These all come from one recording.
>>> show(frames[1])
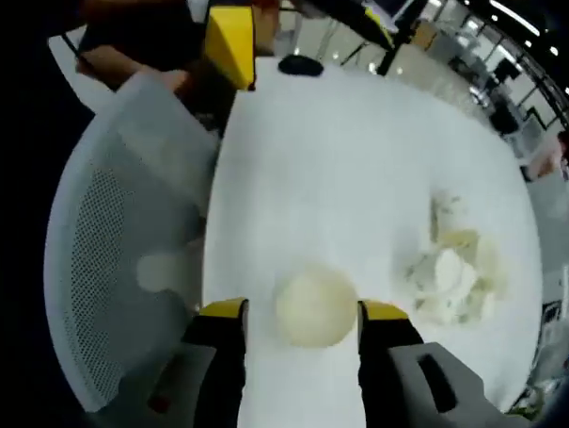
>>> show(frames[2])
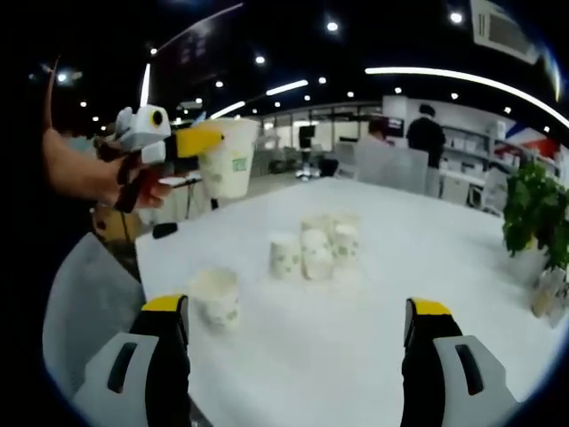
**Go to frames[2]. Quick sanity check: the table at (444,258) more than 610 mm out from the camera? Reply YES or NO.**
NO

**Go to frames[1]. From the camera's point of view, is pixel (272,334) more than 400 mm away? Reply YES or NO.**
NO

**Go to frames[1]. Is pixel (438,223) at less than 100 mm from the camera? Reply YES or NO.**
NO

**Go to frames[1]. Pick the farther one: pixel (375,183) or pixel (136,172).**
pixel (375,183)

